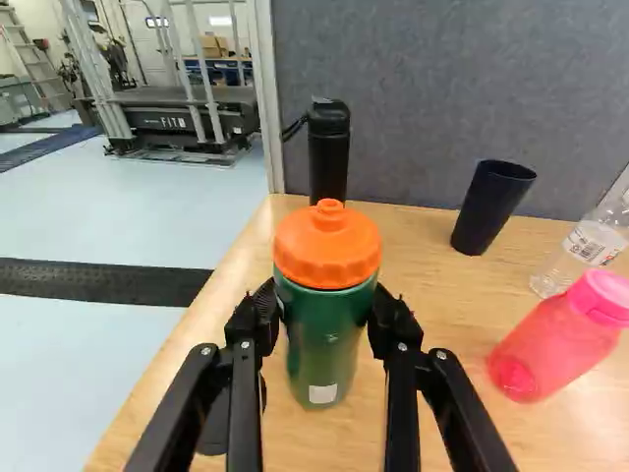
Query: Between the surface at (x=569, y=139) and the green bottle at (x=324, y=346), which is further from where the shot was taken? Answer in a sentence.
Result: Of the green bottle at (x=324, y=346) and the surface at (x=569, y=139), the more remote from the camera is the surface at (x=569, y=139).
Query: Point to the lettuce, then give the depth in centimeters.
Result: I don't see the lettuce anywhere in the frame.
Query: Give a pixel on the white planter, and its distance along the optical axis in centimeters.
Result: I can't spot any white planter.
